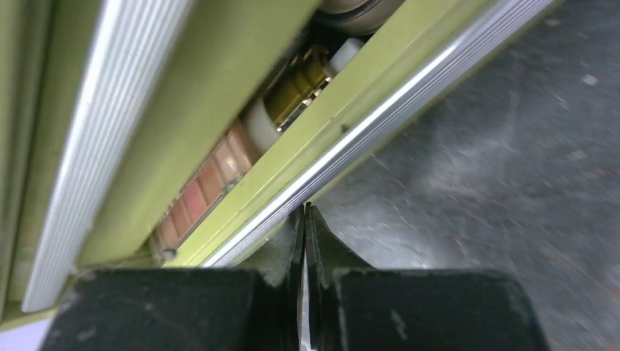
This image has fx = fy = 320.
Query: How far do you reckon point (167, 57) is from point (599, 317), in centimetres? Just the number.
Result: 16.4
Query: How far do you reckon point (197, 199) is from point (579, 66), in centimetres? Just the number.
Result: 16.9
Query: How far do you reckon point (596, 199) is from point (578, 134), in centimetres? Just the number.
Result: 2.4
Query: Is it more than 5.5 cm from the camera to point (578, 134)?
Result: Yes.
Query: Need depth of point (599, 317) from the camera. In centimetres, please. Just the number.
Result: 11.5
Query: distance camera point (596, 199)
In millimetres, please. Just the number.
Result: 114
